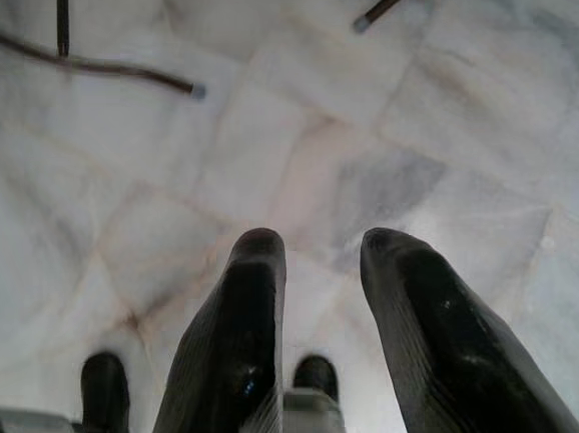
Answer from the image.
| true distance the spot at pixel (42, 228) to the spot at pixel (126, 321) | 23.4cm. |
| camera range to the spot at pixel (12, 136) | 78.7cm. |
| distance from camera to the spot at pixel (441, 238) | 67.0cm. |
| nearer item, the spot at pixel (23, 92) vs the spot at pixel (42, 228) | The spot at pixel (42, 228). |
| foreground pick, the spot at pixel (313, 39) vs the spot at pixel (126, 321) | The spot at pixel (126, 321). |
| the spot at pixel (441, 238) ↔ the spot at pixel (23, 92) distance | 86.2cm. |
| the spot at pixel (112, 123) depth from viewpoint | 76.6cm. |
